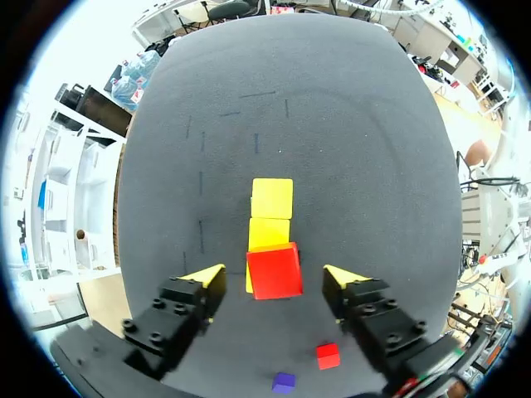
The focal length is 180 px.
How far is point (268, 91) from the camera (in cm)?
24.0
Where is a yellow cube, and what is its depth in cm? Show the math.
Pixel: (271, 202)
Endpoints: (252, 197), (292, 199)
Size in pixels = √((292 − 252)² + (199 − 197)²) = 40 px
Actual size ≈ 3.0 cm
Depth = focal length × actual size / size in pixels = 180 × 3.0 / 40 = 13.5 cm
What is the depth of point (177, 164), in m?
0.242
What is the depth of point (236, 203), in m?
0.225
